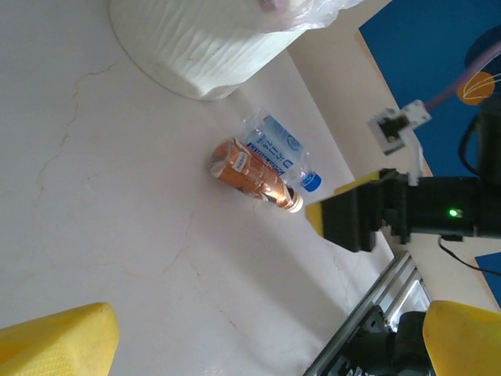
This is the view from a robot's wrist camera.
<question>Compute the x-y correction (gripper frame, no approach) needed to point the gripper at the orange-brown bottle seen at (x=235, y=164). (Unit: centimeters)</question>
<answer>4.2 cm to the left; 7.2 cm down</answer>
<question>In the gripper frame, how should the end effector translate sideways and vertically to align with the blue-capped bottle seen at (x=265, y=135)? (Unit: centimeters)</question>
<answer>0.3 cm to the left; 5.4 cm down</answer>
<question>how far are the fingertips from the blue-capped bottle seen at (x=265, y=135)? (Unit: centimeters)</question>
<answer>~40.9 cm</answer>
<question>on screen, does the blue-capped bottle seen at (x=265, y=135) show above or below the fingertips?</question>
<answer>above</answer>
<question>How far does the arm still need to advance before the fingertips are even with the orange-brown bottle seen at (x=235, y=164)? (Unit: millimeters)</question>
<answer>~330 mm</answer>
